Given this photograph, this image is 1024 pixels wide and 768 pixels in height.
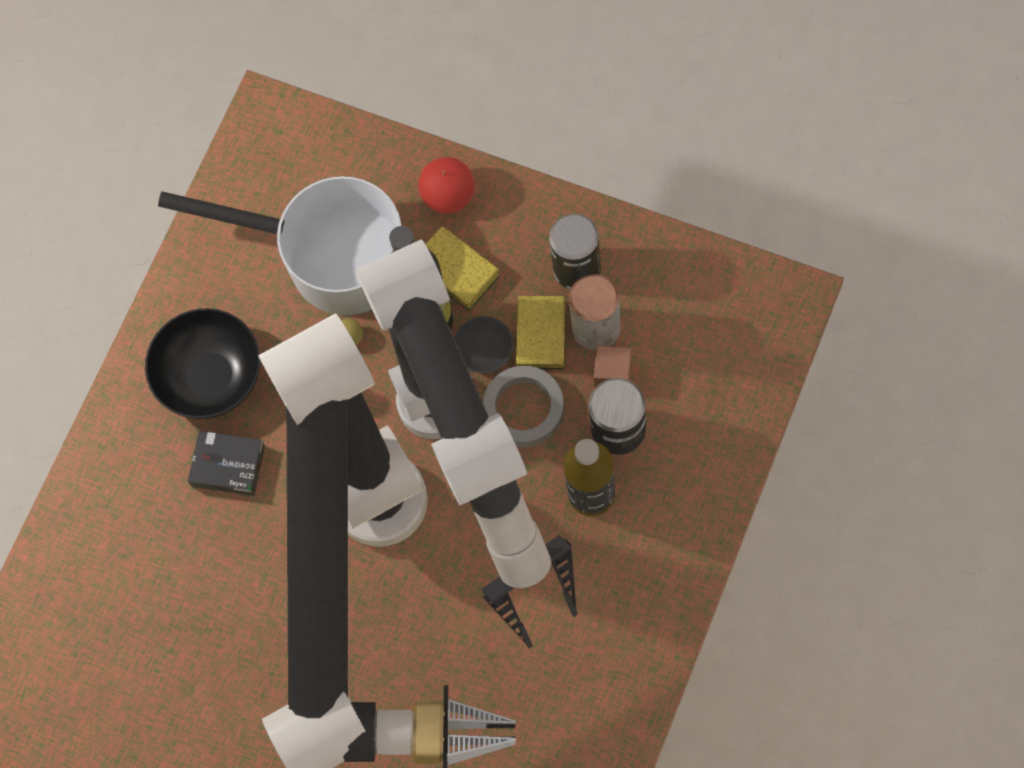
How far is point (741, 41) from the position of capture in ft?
13.214

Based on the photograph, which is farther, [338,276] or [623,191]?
[623,191]

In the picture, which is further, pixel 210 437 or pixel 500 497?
pixel 210 437

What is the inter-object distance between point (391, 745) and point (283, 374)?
0.483 m

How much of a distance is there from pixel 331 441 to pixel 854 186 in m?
1.651

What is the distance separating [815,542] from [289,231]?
119.3cm

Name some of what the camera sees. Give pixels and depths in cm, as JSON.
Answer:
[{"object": "bottle", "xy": [589, 478], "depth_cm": 274.6}]

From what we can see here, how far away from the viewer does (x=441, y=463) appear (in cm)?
235.7

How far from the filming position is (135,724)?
2837 millimetres

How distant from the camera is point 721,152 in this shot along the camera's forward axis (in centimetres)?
395.7

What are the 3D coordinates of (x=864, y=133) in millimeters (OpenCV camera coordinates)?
(643, -457, 3950)

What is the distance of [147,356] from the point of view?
9.672 ft

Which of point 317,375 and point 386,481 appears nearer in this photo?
point 317,375

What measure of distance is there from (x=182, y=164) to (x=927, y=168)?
136.8cm

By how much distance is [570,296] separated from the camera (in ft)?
9.394

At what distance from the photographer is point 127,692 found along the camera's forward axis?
2852 millimetres

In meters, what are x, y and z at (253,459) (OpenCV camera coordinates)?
(-0.348, 0.102, 2.915)

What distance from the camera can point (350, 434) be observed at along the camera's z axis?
2.640 m
